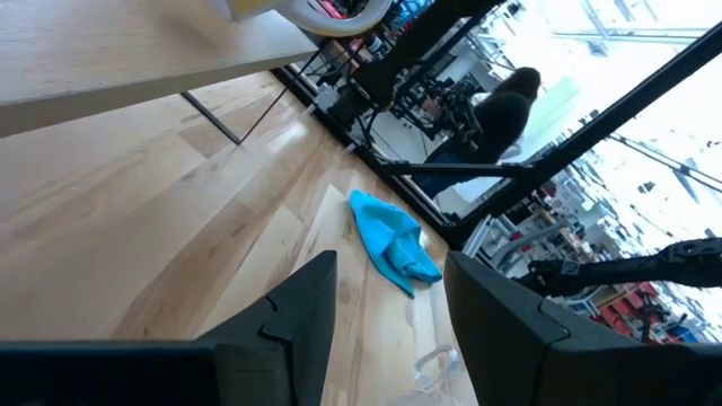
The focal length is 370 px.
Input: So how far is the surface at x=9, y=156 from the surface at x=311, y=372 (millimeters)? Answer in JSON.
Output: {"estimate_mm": 274}
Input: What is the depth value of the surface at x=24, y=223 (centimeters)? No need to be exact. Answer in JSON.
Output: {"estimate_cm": 21}
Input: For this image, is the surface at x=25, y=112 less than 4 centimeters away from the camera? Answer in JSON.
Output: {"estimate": false}
